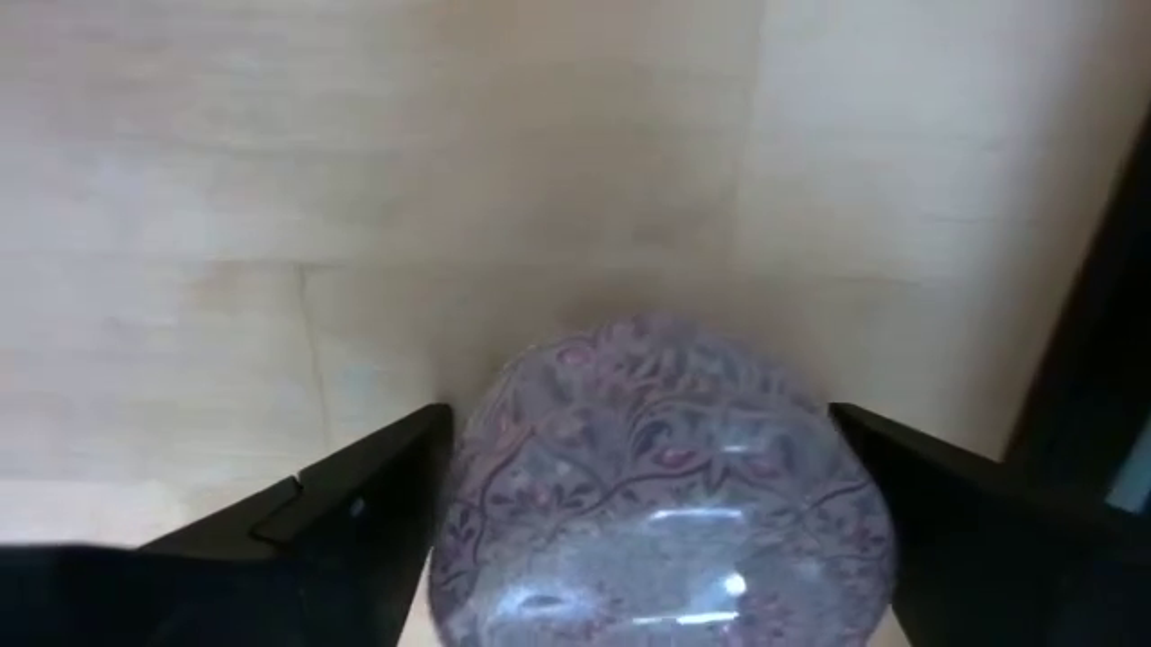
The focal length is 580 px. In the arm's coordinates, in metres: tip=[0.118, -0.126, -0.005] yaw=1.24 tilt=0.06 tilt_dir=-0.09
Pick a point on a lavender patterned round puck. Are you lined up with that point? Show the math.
Lavender patterned round puck: at (666, 486)
Where the gripper would land: (635, 427)
Gap right in the image: about 0.000 m
Gap up in the image: about 0.013 m (measured in the arm's xy plane; from this camera angle, the point appears below the landing spot)
Image right, in the arm's axes = (cos(yaw), sin(yaw)) = (cos(1.24), sin(1.24)) = (0.325, 0.946)
Image up, in the arm's axes = (-sin(yaw), cos(yaw)) = (-0.946, 0.325)
Move = gap right * image right + gap up * image up = 0.000 * (0.325, 0.946) + 0.013 * (-0.946, 0.325) = (-0.012, 0.004) m
Target = tip + move = (0.118, -0.126) + (-0.012, 0.004) = (0.106, -0.122) m
Distance to move = sqrt((-0.012)^2 + 0.004^2) = 0.013 m
Lined up (within 0.02 m)? 0.013 < 0.02, so yes
